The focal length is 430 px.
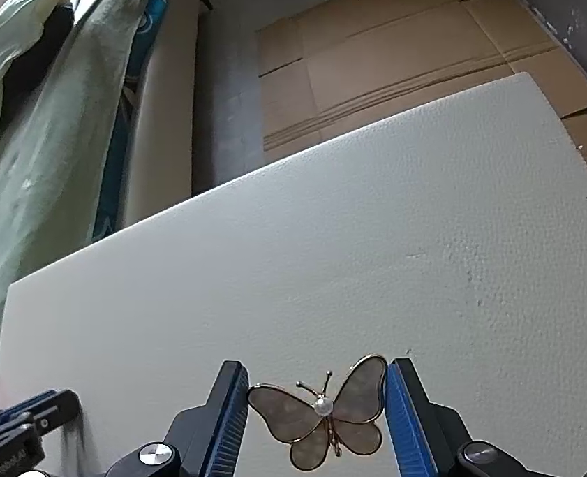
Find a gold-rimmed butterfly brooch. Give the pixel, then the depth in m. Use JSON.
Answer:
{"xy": [325, 419], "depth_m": 0.114}

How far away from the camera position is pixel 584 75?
64.5cm

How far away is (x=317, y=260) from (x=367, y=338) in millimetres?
47

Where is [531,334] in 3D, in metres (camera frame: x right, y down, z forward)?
(0.092, 0.036, 0.145)

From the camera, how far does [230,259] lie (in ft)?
0.75

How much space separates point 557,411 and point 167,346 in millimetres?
192

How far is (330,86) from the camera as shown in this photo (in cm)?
91.7

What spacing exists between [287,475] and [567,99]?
2.558 ft

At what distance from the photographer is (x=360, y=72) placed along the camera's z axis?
0.90 m

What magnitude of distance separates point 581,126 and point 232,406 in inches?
30.02

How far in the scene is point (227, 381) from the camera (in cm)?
10.5

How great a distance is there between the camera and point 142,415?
0.21 m

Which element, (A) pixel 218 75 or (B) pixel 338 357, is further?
(A) pixel 218 75

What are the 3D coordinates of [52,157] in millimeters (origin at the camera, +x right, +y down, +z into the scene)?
(-296, -103, 465)

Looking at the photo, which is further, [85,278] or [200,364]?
[85,278]

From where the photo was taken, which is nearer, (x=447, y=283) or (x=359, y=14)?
(x=447, y=283)

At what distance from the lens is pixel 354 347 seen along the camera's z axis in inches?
7.01

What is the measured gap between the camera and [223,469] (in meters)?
0.08

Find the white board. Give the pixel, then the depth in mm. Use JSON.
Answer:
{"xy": [377, 237], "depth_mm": 196}
